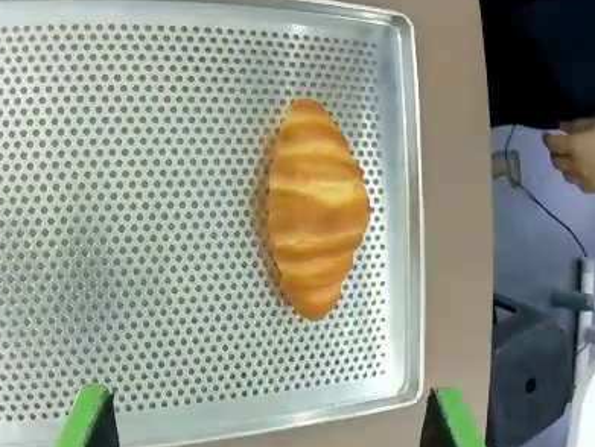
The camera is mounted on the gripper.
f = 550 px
Q1. Let me know how far beyond the perforated metal tray at (11, 218) point (467, 327) sits along the viewing direction. Tell me briefly.
A1. Around 13.6 cm, I think.

Q2. More than 70 cm between the camera and the golden croissant at (314, 210)?
A2. no

Q3. Which sits in front relative to the camera, point (58, 171) or point (394, 70)? Tell me briefly.
A3. Point (58, 171) is nearer.

Q4. Camera distance of point (589, 168)? Tell me briefly.
A4. 52.4 cm from the camera.

Q5. Compute the depth of point (72, 213) in camera coordinates. Tell me briefly.
A5. Close to 32.7 cm.

Q6. If I'm looking through this camera, how far away is point (542, 202)? Tell me briefly.
A6. I'd say 167.7 cm.

Q7. What depth does the camera see point (431, 139) at? Tell me briefly.
A7. Roughly 42.9 cm from the viewpoint.

